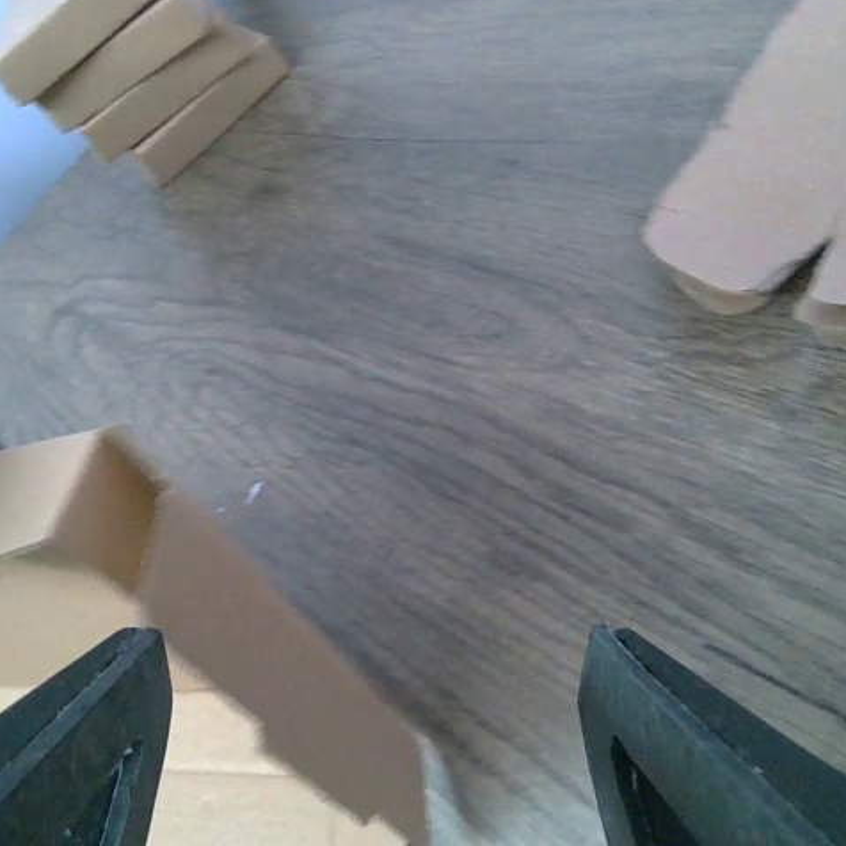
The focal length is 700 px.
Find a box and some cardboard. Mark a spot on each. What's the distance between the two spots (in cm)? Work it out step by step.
Box: at (180, 82), depth ~ 49.5 cm
Cardboard: at (164, 32), depth ~ 46.4 cm
Gap in the image plane ~ 1.9 cm
Depth gap = 49.5 - 46.4 = 3.1 cm
Total distance = sqrt(gap in the image plane**2 + depth gap**2) = sqrt(1.9**2 + 3.1**2) = 3.6 cm
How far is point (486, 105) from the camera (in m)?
0.378
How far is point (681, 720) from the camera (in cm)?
7.0
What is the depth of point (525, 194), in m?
0.324
